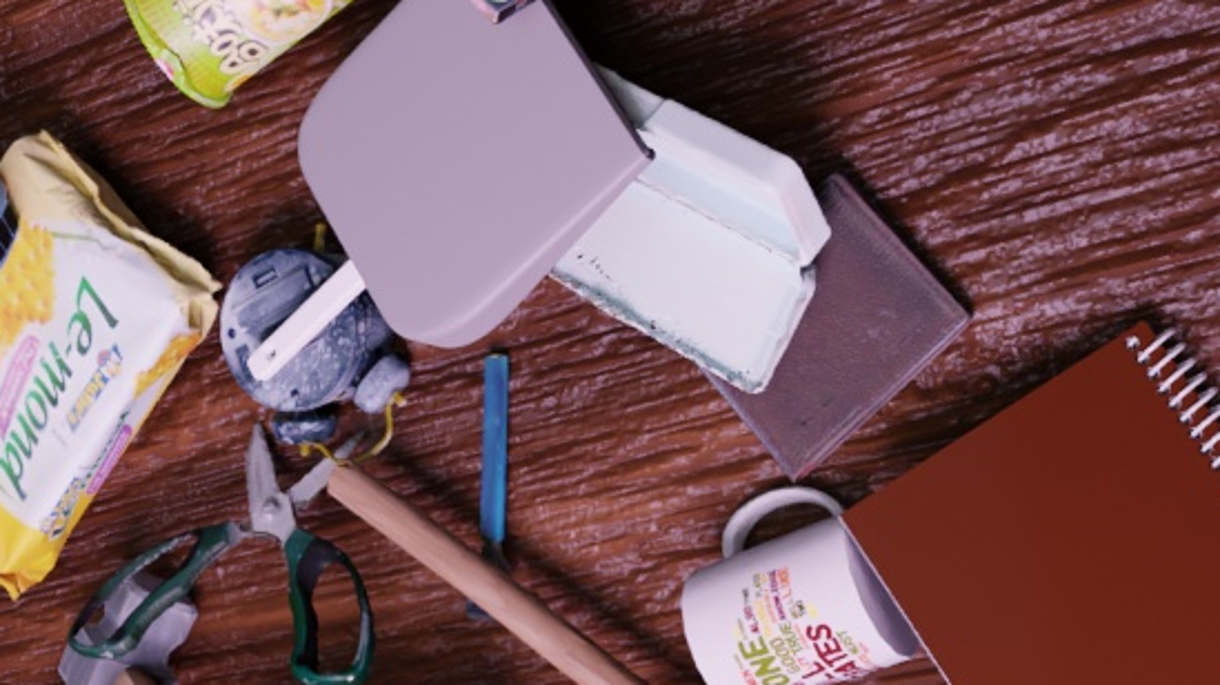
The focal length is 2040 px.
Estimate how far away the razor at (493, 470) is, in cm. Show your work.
Opposite edges: (498, 350), (491, 563)
Real size across the line of sight ≈ 11.4 cm
Size in the image = √((498 - 491)² + (563 - 350)²) = 213 px
Distance from the camera = focal length × real size / size in the image = 2040 × 11.4 / 213 = 109.2 cm
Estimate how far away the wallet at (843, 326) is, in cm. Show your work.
Opposite edges: (730, 406), (908, 244)
Real size across the line of sight ≈ 11.7 cm
Size in the image = √((908 - 730)² + (406 - 244)²) = 241 px
Distance from the camera = focal length × real size / size in the image = 2040 × 11.7 / 241 = 99.0 cm
